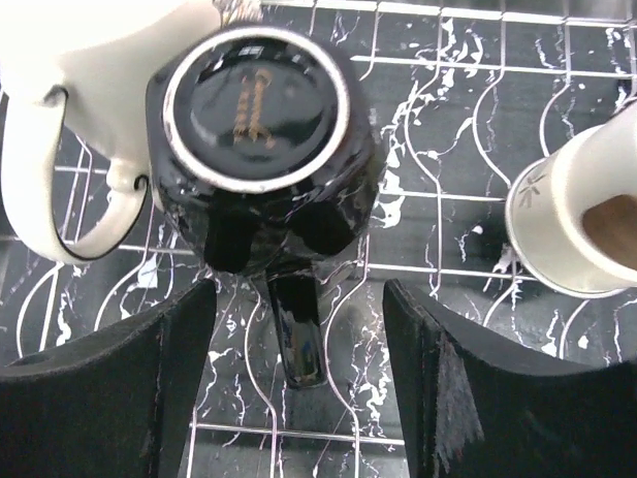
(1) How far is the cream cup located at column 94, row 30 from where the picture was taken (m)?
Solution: 0.115 meters
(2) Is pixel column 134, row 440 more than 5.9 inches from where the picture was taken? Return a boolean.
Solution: false
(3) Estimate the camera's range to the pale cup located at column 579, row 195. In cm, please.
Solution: 15.8 centimeters
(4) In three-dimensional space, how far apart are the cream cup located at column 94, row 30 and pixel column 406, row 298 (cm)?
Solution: 11.8 centimeters
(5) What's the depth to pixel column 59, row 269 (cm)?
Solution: 25.6 centimeters
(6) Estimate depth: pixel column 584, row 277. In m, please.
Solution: 0.176 meters
